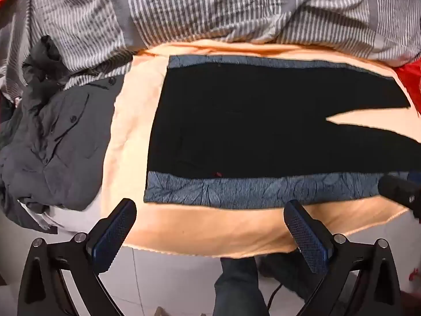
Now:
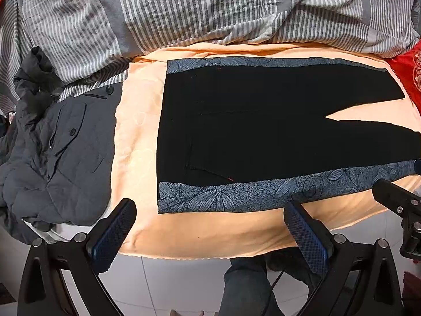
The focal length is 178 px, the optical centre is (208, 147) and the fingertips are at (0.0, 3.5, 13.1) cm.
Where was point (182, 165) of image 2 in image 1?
[171, 156]
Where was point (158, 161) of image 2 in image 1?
[150, 151]
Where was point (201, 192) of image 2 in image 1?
[188, 184]
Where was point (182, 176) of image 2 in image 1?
[170, 167]
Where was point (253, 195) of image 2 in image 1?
[240, 192]
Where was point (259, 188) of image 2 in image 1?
[248, 186]
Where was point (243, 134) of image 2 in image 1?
[235, 130]
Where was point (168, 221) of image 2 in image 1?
[153, 211]
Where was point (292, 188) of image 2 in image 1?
[282, 189]
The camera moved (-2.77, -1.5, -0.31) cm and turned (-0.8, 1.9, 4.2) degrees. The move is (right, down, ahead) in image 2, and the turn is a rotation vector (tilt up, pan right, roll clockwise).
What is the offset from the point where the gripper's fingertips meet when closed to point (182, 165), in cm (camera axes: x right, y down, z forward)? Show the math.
In image 1: (171, 156)
Lens distortion: small
Corrected for the turn = (171, 156) rotated by (0.8, -1.9, -4.2) degrees = (166, 156)
Shift in x = 166 - 182 = -16 px
Pixels from centre = 166 - 208 = -42 px
Depth = (focal length × move right - pixels from centre × move ahead) / shift = (178 × (-2.77) - (-42) × (-0.31)) / (-16) = (-493.06 - 13.02) / (-16) = -506.08 / (-16) = 31.6 cm
Right of the camera ≈ -4.8 cm
Down from the camera ≈ 3.1 cm
Offset = (right, down, depth) - fingertips = (-4.8, 3.1, 31.6) - (0.0, 3.5, 13.1) = (-4.8, -0.4, 18.5) cm
Between the fingers? no
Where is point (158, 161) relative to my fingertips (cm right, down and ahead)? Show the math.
In image 1: (150, 151)
Lens distortion: too large to triangulate
Depth by eye ≈ 33.4 cm
Right of the camera ≈ -9.7 cm
Down from the camera ≈ 2.6 cm
Offset = (right, down, depth) - fingertips = (-9.7, 2.6, 33.4) - (0.0, 3.5, 13.1) = (-9.7, -0.9, 20.3) cm
Between the fingers? no
